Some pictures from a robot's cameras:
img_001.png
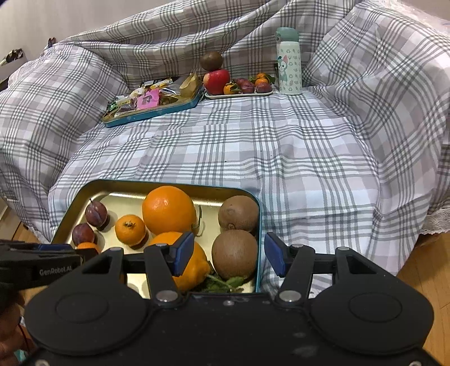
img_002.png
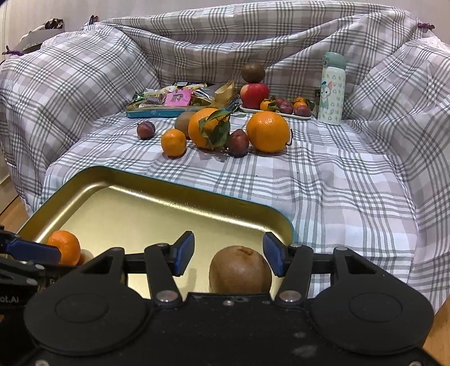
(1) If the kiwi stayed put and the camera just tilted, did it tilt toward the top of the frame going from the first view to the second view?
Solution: no
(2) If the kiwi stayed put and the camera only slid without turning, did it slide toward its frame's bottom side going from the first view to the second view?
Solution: yes
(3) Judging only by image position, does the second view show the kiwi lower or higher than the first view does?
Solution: higher
